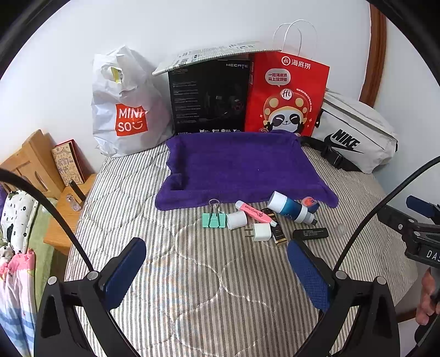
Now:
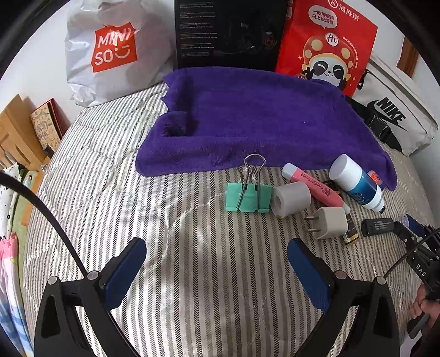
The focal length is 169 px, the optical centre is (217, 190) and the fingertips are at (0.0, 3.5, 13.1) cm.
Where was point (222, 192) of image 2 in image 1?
[201, 218]
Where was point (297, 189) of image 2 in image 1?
[238, 215]
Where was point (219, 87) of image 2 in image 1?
[203, 149]
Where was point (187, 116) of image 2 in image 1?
[182, 175]
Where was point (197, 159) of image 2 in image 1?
[188, 201]
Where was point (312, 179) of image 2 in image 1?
[251, 208]
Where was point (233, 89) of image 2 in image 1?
[212, 149]
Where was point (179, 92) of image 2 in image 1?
[177, 158]
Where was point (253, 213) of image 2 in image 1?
[216, 228]
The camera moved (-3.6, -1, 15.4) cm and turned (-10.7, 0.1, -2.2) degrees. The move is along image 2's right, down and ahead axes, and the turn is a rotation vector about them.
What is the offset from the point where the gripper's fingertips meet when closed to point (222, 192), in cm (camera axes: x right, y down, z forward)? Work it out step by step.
Match in image 1: (201, 218)
Lens distortion: small
Corrected for the turn = (201, 218) rotated by (10.7, -0.1, 2.2) degrees = (200, 186)
Shift in x = 200 − 222 = -22 px
Pixels from centre = 200 − 217 = -17 px
Depth = (focal length × move right − pixels from centre × move ahead) ÷ shift = (169 × (-3.6) − (-17) × 15.4) ÷ (-22) = (-608.4 − (-261.8)) ÷ (-22) = -346.6 ÷ (-22) = 15.8 cm
Right of the camera = (x − centre x) × depth ÷ focal length = (222 − 217) × 15.8 ÷ 169 = 0.5 cm
Down from the camera = (y − centre y) × depth ÷ focal length = (192 − 190) × 15.8 ÷ 169 = 0.2 cm
Offset = (right, down, depth) − fingertips = (0.5, 0.2, 15.8) − (0.0, 3.5, 13.1) = (0.5, -3.3, 2.7) cm
Between the fingers? no
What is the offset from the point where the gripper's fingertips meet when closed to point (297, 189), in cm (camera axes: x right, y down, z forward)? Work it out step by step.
Match in image 1: (238, 215)
Lens distortion: too large to triangulate
Depth by eye ≈ 13.8 cm
Right of the camera ≈ 7.1 cm
Down from the camera ≈ -0.1 cm
Offset = (right, down, depth) − fingertips = (7.1, -0.1, 13.8) − (0.0, 3.5, 13.1) = (7.1, -3.6, 0.7) cm
Between the fingers? no
